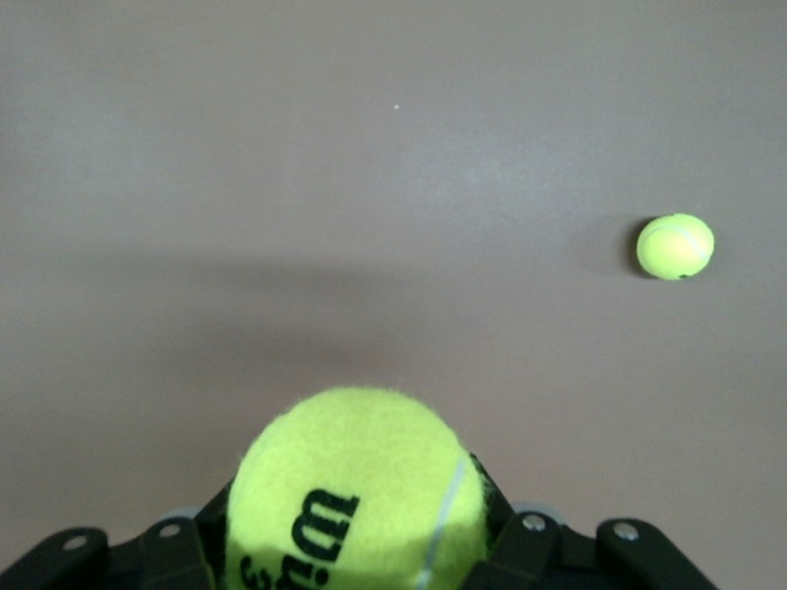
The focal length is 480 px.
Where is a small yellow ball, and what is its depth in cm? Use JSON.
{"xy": [675, 246], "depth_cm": 46.4}
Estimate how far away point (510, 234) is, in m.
0.510
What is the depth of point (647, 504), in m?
0.557
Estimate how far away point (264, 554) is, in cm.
9.8
